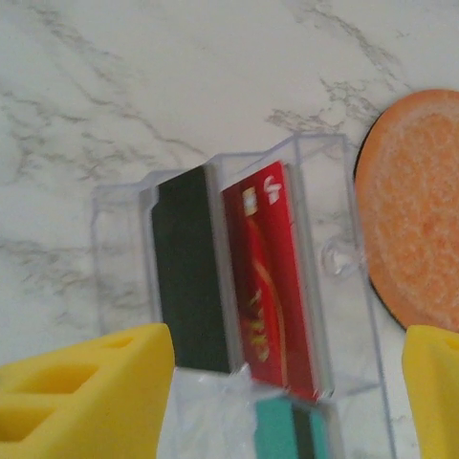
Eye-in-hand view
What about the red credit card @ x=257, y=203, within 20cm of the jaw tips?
yes
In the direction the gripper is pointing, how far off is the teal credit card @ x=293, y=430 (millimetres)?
19mm
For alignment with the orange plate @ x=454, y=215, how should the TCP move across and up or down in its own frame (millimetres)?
131mm right, then 65mm down
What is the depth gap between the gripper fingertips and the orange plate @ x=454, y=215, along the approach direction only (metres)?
0.20m
